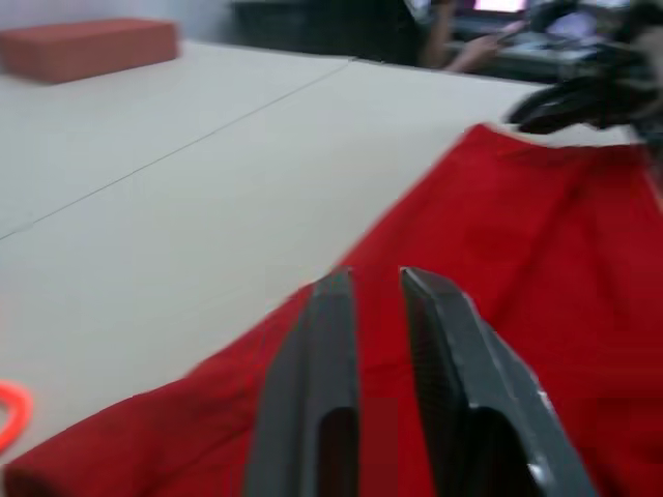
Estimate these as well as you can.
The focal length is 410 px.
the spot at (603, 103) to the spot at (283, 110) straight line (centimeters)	30.6
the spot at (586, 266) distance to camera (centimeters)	22.8
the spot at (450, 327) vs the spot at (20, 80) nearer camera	spot at (450, 327)
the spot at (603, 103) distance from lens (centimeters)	33.2
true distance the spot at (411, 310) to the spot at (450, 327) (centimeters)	1.8
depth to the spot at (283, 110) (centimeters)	45.6
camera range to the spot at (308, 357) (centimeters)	6.4
